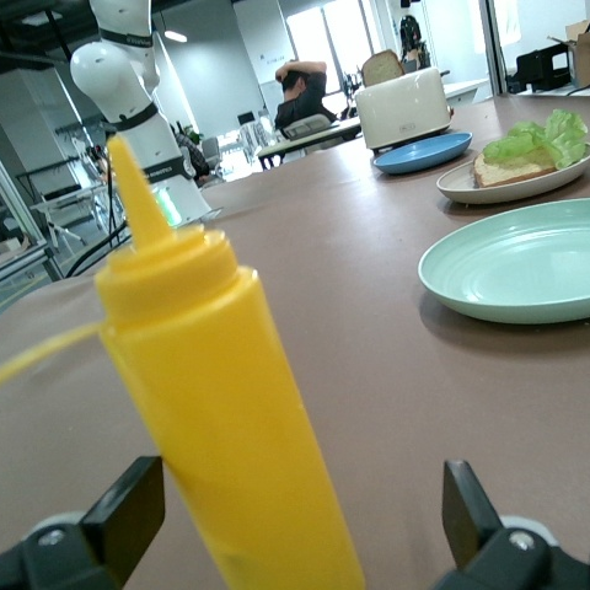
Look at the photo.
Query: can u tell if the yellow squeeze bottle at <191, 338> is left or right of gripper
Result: left
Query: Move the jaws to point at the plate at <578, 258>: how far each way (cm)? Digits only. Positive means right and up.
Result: (+20.2, +6.5)
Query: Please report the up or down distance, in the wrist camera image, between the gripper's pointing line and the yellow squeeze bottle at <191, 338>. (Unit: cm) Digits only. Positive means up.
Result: +5.5
